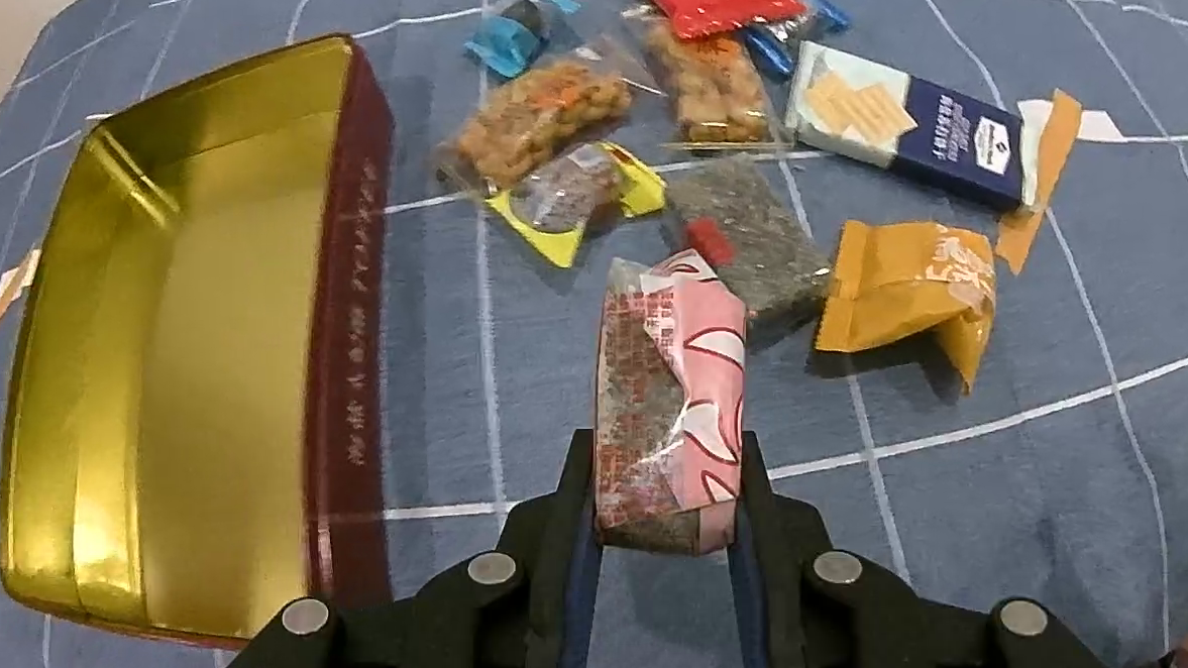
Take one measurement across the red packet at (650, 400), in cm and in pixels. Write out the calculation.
True size: about 2.5 cm
Endpoints: (597, 398), (741, 404)
Size in the image = sqrt((741 - 597)^2 + (404 - 398)^2) = 144 px
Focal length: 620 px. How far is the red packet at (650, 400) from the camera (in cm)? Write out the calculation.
Depth = focal length * true size / size in the image = 620 * 2.5 / 144 = 10.8 cm
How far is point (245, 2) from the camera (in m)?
0.32
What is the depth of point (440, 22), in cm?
29.6
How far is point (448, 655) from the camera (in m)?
0.06
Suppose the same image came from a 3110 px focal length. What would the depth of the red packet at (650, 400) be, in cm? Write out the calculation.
Depth = focal length * true size / size in the image = 3110 * 2.5 / 144 = 54.0 cm
